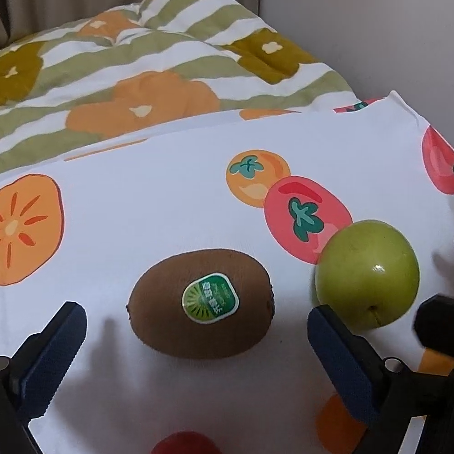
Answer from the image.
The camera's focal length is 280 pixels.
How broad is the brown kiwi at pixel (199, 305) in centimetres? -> 6.2
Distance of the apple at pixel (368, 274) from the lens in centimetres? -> 10.2
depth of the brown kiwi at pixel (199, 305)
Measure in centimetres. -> 10.3
